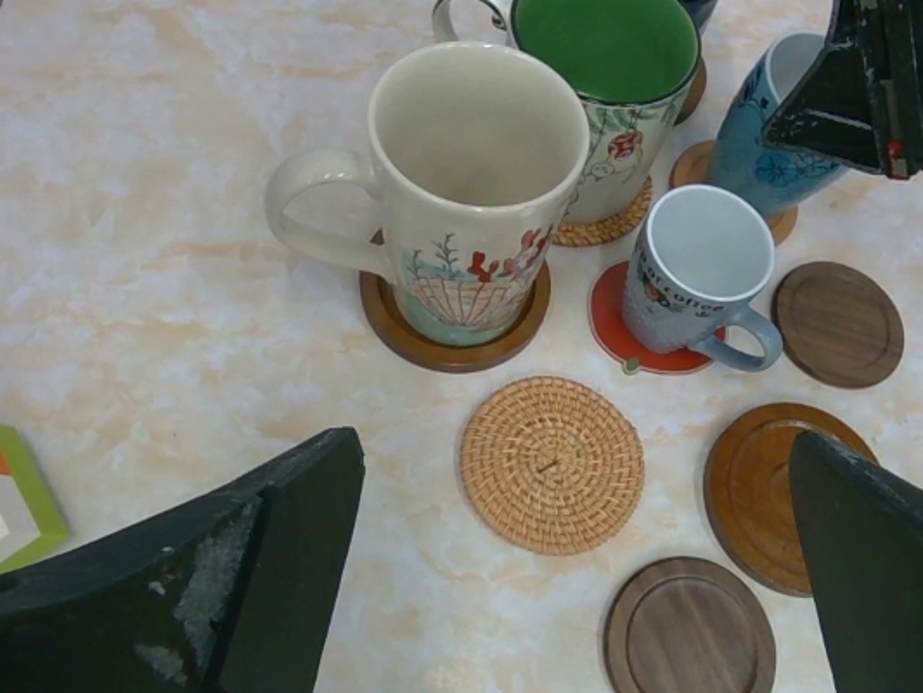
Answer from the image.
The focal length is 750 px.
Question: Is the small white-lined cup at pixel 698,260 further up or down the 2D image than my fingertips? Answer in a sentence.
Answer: In the 2D image, the small white-lined cup at pixel 698,260 appears further up.

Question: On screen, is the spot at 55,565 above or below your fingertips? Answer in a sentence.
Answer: The spot at 55,565 appears below the fingertips in the image.

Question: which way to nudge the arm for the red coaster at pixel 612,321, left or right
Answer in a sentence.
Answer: The answer is right.

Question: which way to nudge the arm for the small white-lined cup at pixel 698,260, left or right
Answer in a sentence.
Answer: The answer is right.

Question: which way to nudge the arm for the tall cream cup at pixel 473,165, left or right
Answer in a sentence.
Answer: The answer is left.

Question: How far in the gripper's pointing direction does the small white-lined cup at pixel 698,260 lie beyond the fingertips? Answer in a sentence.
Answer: It's 22.6 centimetres.

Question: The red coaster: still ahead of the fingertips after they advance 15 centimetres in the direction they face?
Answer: Yes.

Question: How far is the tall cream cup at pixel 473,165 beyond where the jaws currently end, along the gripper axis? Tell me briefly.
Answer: Something like 23.9 centimetres.

